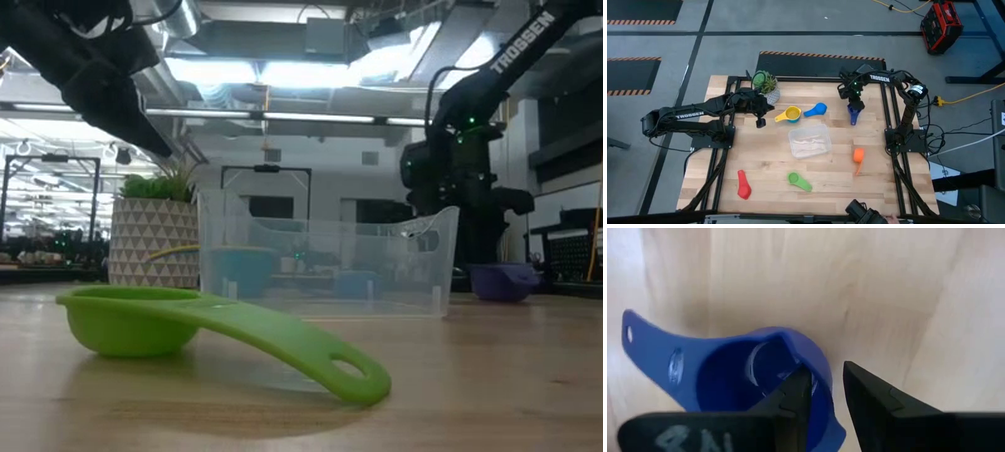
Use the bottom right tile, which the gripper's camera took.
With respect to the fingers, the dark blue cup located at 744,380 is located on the left.
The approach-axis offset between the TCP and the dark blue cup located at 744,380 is 1.5cm.
